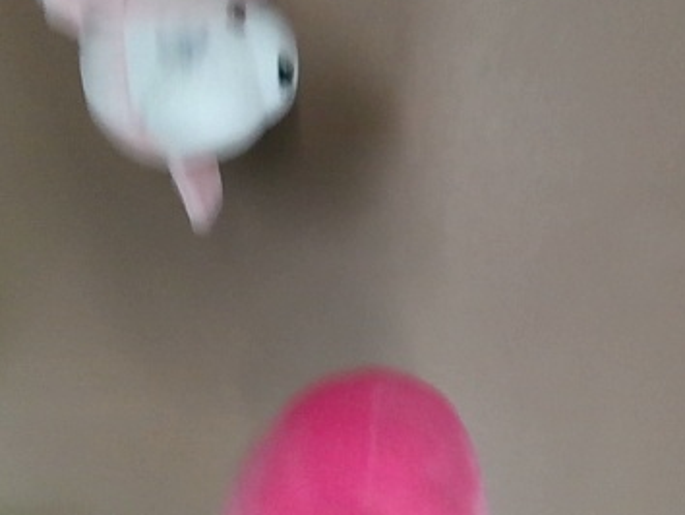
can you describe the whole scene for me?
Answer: a white and pale pink plush toy with dark eyes is near the top left, on a plain brownish surface. a rounded bright pink object pokes in from the bottom edge. the picture is a bit blurry and the rest of the surface looks empty.
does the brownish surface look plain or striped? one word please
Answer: plain
is the pale pink-and-white puppy plush located at (x=175, y=59) nearer to camera compared to point (x=438, y=93)
Answer: yes
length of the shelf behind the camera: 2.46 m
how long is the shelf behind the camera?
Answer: the shelf behind the camera is 2.46 m long.
Depth estimate for point (x=277, y=347), please. Use a full sentence.
Answer: Point (x=277, y=347) sits 0.728 m from the camera.
Could you figure out which of point (x=306, y=293) and point (x=57, y=455) is farther away? Use a full sentence.
Answer: Comparing how far point (x=306, y=293) and point (x=57, y=455) are from the camera, the farther is point (x=57, y=455).
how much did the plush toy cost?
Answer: i can't tell the plush toy's price from a photo.
How far back is point (x=527, y=442) relative to point (x=262, y=312), as seen by the camera? Use a full sentence.
Answer: The depth gap between point (x=262, y=312) and the farther point (x=527, y=442) is 0.106 m.
